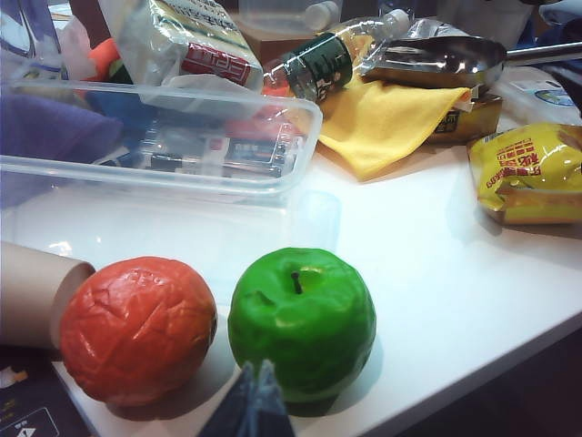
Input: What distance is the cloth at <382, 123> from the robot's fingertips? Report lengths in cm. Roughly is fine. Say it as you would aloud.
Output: Forty-one centimetres
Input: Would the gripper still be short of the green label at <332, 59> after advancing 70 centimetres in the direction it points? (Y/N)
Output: N
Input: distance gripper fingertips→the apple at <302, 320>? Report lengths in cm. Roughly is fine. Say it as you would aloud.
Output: Nine centimetres
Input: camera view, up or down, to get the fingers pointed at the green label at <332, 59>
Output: Up
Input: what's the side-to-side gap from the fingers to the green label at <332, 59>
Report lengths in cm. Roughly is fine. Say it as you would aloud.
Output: Right four centimetres
